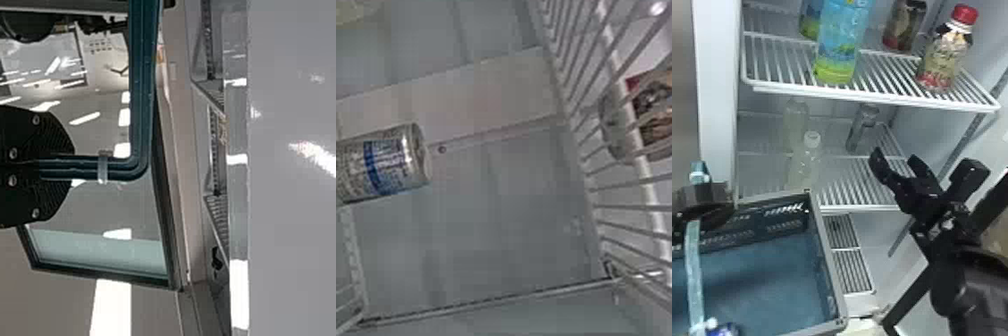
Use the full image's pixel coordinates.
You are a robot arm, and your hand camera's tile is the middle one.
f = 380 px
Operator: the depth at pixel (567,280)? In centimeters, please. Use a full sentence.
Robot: Looking through the camera, pixel (567,280) is about 43.8 centimeters away.
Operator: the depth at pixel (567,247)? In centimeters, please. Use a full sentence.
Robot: Looking through the camera, pixel (567,247) is about 44.3 centimeters away.
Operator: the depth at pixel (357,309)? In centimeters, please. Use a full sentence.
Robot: Looking through the camera, pixel (357,309) is about 40.8 centimeters away.
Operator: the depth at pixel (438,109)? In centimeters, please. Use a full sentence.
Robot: Looking through the camera, pixel (438,109) is about 44.6 centimeters away.
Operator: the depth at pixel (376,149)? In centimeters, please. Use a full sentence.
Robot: Looking through the camera, pixel (376,149) is about 27.2 centimeters away.
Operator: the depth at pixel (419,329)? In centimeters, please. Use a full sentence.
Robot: Looking through the camera, pixel (419,329) is about 35.7 centimeters away.
